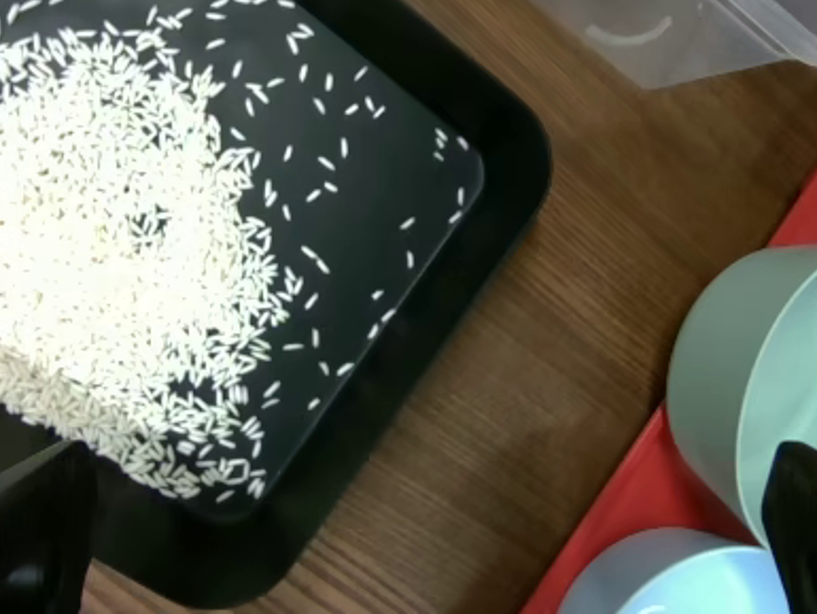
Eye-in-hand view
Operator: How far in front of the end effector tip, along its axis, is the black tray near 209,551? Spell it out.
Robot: Nine centimetres
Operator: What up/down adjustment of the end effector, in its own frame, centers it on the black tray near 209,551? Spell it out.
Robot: Down by twelve centimetres
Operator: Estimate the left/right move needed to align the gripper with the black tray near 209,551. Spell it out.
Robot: Left by eight centimetres
